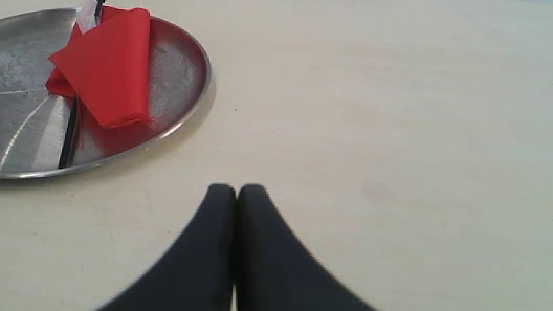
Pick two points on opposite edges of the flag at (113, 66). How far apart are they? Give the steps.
Actual size ≈ 7.8 cm
Edges: (55, 66), (148, 67)
Size in the image = √((148 - 55)² + (67 - 66)²) = 93 px
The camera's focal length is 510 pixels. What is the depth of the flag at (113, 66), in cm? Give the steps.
Depth = focal length × actual size / size in the image = 510 × 7.8 / 93 = 42.8 cm
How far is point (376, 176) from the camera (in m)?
0.366
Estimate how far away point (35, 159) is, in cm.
36.6
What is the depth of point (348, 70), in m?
0.478
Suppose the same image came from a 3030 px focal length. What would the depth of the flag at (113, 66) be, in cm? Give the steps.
Depth = focal length × actual size / size in the image = 3030 × 7.8 / 93 = 254.1 cm
